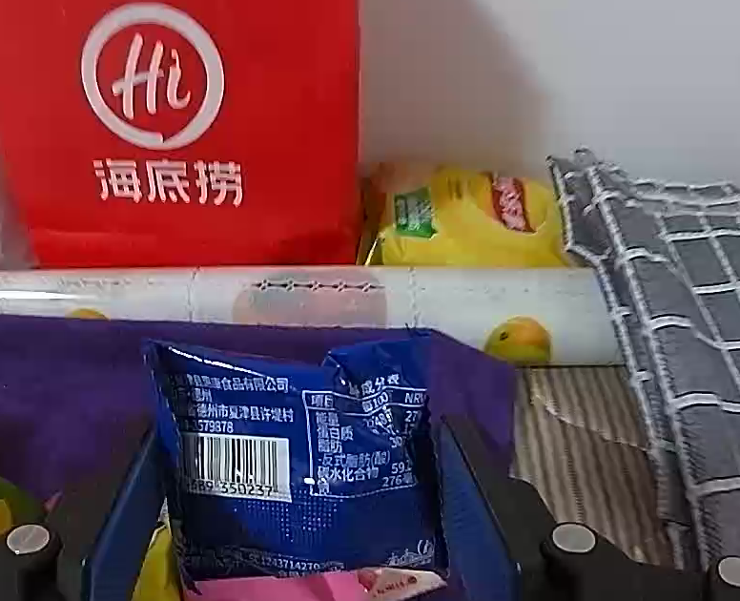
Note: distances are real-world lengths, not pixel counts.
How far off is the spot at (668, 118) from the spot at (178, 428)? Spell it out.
Eighteen inches
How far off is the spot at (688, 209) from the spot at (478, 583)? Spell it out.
Fifteen inches
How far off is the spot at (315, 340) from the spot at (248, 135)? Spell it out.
Five inches
